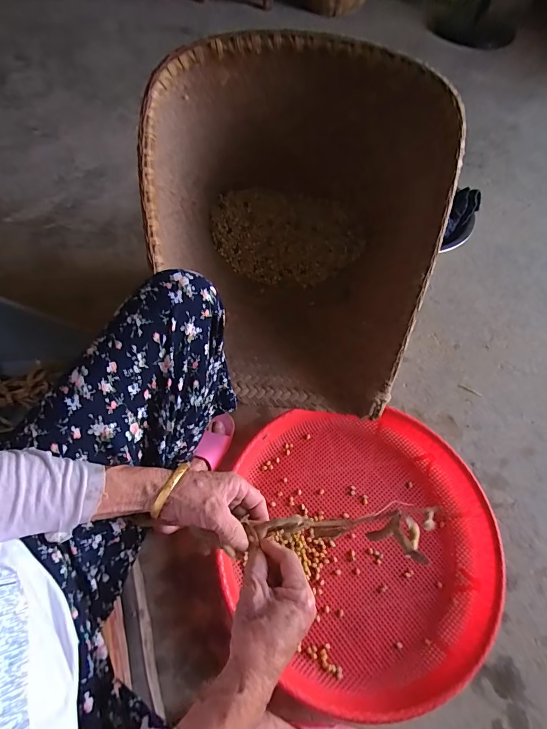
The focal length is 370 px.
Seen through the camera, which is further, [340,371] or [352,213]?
[352,213]

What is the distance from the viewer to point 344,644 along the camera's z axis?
0.572m

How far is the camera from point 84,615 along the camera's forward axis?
0.323m

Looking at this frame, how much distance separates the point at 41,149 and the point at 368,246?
39.72 inches

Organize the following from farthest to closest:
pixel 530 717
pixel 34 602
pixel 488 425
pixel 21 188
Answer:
pixel 21 188 > pixel 488 425 > pixel 530 717 > pixel 34 602

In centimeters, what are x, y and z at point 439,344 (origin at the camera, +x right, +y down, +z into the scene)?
(38.6, -4.6, 86.0)

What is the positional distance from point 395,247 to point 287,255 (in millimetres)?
198

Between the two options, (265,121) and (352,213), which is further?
(352,213)

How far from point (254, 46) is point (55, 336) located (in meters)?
0.639

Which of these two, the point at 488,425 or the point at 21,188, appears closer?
the point at 488,425

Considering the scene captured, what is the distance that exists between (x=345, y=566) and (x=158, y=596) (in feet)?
1.019

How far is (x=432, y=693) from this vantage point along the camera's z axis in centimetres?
51.6

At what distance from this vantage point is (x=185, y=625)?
0.578 metres

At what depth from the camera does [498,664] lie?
22.69 inches

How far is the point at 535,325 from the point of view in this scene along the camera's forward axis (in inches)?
35.07

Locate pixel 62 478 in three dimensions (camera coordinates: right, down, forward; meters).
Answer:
(-0.188, 0.102, 0.328)

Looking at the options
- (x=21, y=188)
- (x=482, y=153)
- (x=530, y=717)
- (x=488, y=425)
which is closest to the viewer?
(x=530, y=717)

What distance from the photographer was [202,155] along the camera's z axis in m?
0.633

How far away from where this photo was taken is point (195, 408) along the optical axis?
0.432m

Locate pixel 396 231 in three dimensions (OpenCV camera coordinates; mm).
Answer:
(214, -232, 641)

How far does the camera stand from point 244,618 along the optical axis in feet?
1.038

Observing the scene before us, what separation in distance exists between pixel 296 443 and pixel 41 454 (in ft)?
1.527

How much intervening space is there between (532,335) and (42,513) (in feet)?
3.304
